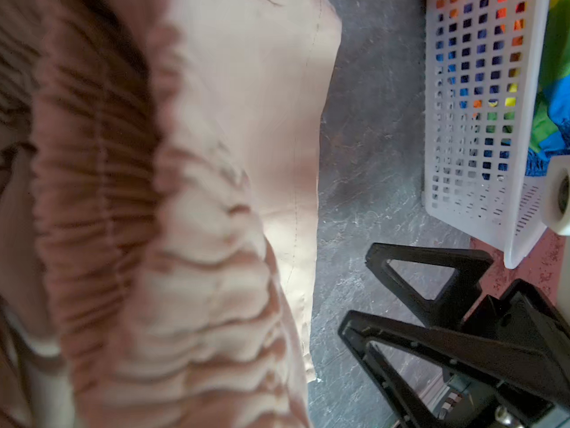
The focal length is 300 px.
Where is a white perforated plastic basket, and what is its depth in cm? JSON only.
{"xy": [487, 15], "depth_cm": 24.7}
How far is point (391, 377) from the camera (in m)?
0.141
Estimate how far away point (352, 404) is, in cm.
37.2
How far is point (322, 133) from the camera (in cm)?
24.7
